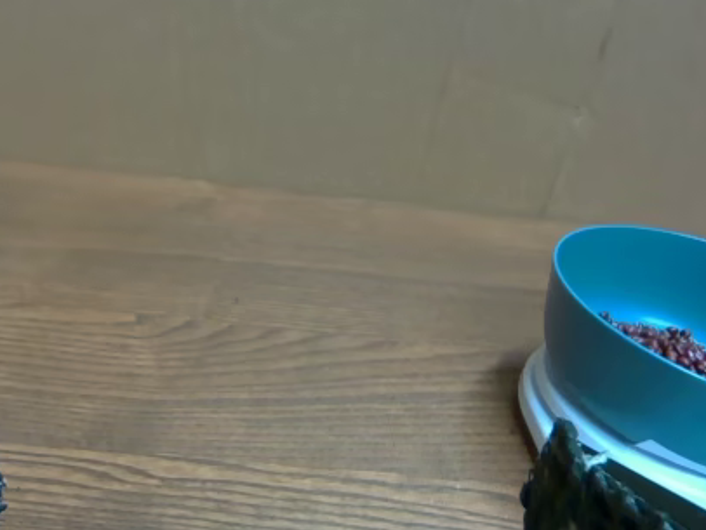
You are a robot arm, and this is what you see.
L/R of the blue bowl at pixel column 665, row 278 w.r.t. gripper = right
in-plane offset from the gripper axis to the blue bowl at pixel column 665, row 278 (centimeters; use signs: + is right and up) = [25.3, -9.7]
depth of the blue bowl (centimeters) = 36.3
